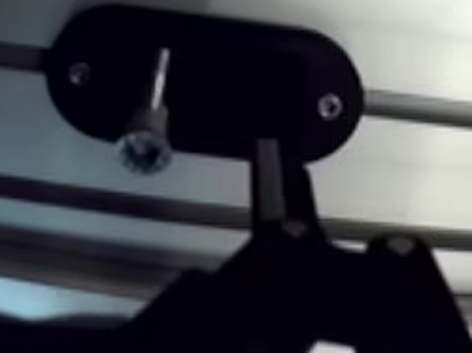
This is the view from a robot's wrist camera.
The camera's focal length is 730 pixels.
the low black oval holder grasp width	4.4cm
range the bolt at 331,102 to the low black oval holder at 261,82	2.4cm
